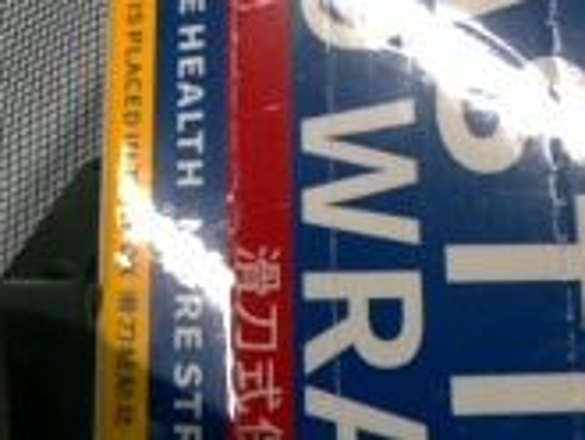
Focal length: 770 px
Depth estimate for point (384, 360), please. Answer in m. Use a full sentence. The z-distance from the camera to point (384, 360) is 0.068m.
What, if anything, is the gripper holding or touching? It cannot be clearly determined.
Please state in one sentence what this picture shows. The picture shows a close-up of a glossy blue package with red and yellow stripes and large white lettering, turned on its side.
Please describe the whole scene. A shiny blue package with red and yellow bands fills most of the view, bearing white English lettering and some Chinese characters, with bright glare on its surface. To its left are a dark object and a grey, mesh-like surface.
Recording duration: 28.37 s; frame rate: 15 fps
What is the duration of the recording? 28.37 s
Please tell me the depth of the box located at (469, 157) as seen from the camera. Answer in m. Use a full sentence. The picture puts the box located at (469, 157) at a depth of 0.070m.
